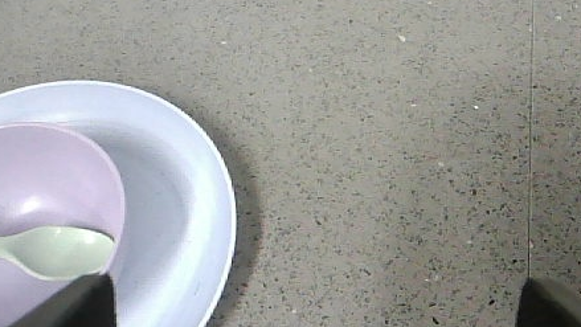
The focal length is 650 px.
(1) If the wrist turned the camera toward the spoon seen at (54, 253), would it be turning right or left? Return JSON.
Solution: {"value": "left"}
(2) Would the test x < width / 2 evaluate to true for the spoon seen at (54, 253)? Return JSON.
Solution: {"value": "yes"}
